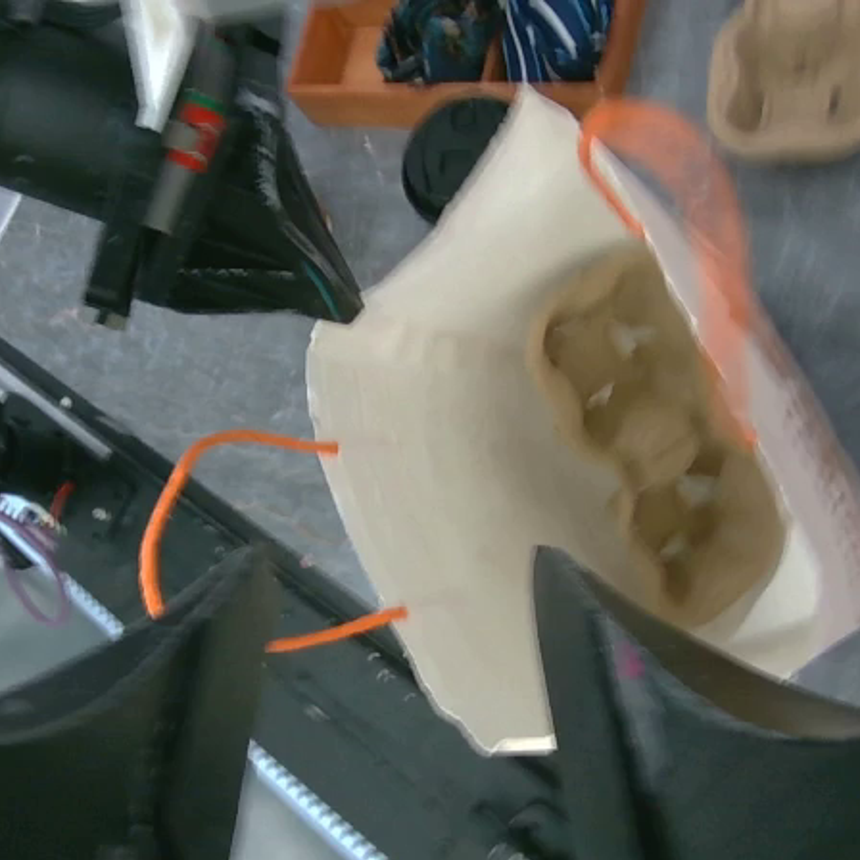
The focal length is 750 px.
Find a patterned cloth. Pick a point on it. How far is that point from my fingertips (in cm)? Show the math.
Where the fingertips would meet: pixel (401, 567), depth ≈ 14.9 cm
Patterned cloth: pixel (438, 39), depth ≈ 52.9 cm
Forward = object depth - fingertip depth = 52.9 - 14.9 = 38.0 cm
Right of the fingertips ≈ 2.2 cm
Down from the fingertips ≈ -32.1 cm
Straight-line distance = sqrt(forward^2 + right^2 + down^2) = sqrt(38.0^2 + 2.2^2 + (-32.1)^2) = 49.8 cm
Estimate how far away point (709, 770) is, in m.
0.069
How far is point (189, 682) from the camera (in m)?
0.100
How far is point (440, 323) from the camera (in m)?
0.346
